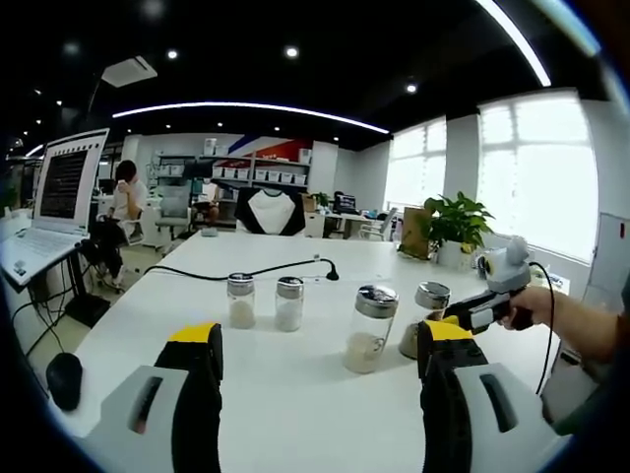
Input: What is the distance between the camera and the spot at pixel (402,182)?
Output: Roughly 3.79 meters.
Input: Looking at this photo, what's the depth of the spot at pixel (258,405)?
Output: About 0.16 meters from the camera.
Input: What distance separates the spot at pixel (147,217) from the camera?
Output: Depth: 2.20 meters.
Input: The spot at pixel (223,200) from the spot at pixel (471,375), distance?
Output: Approximately 4.68 meters.
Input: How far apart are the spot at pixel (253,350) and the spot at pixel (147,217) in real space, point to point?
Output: It comes to 3.15 meters.
